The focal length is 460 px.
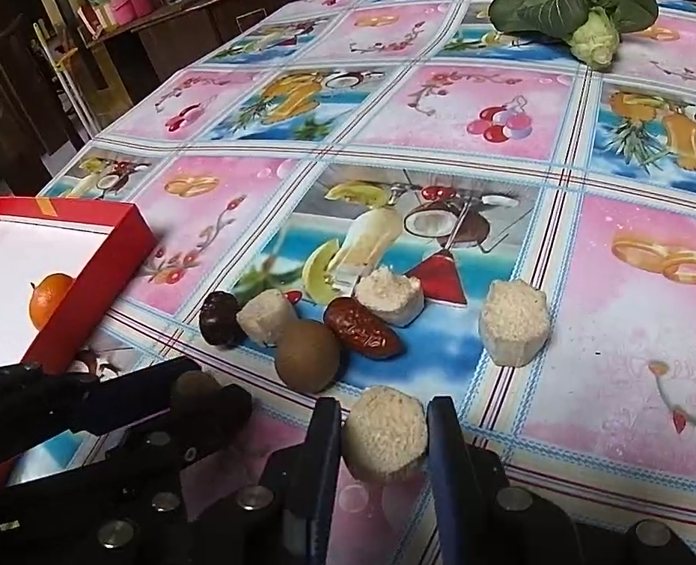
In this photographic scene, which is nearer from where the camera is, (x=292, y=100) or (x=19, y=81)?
(x=292, y=100)

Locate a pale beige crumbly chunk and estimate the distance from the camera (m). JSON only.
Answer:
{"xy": [388, 434], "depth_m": 0.111}

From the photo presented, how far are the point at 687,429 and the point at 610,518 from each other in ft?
0.137

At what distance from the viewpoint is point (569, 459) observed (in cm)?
12.6

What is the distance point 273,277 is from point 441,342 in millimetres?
89

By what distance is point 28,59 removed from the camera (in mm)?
2583

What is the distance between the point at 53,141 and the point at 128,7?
2.161 metres

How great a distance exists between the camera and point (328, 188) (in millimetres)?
253

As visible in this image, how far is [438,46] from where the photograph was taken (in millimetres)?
375

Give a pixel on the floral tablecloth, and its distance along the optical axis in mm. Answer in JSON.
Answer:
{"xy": [685, 328], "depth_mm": 141}

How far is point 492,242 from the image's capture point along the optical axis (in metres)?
0.195

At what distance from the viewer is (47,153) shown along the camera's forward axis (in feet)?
10.142

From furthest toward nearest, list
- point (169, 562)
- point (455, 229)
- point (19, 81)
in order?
point (19, 81) → point (455, 229) → point (169, 562)

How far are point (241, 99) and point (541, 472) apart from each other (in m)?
0.385

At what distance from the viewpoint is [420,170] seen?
243mm

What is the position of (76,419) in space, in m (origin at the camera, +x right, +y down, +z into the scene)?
(-0.093, 0.045, 0.133)

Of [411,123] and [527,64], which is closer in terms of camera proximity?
[411,123]

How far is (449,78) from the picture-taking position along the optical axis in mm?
319

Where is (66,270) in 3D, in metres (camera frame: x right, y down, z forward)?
(-0.189, -0.009, 0.267)
